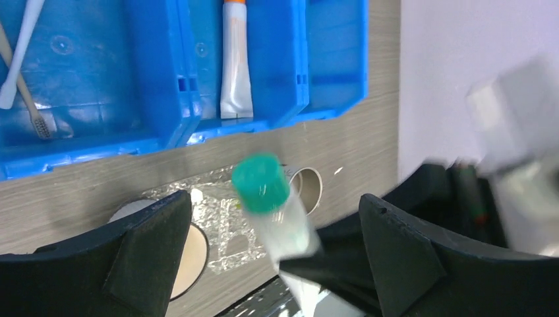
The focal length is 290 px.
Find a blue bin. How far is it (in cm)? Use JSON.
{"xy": [109, 69], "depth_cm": 31.0}
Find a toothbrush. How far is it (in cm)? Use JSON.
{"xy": [39, 125], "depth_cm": 27.0}
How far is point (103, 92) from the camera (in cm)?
31.0
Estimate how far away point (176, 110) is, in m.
0.26
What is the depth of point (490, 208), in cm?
13.2
